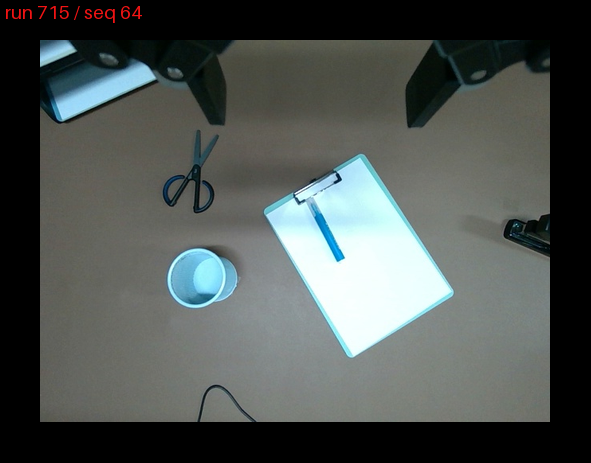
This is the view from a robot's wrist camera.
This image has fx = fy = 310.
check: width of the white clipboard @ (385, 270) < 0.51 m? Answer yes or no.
Yes

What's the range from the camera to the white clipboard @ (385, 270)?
0.557 m

